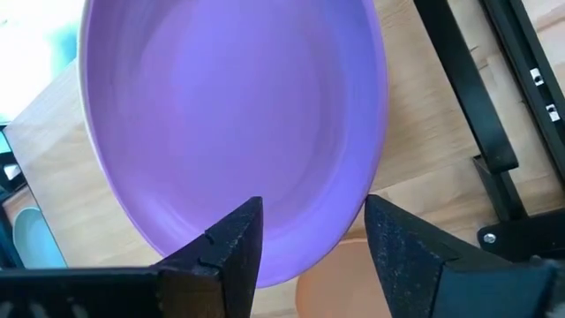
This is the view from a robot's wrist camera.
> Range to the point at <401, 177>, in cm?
About 17.1 cm.
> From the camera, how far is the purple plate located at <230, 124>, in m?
About 0.172 m.
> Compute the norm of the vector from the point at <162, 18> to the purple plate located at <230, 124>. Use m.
About 0.077 m.
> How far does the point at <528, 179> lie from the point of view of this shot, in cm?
About 26.7 cm.
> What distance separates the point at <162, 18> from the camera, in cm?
About 17.2 cm.
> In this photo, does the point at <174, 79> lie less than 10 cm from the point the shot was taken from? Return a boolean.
False
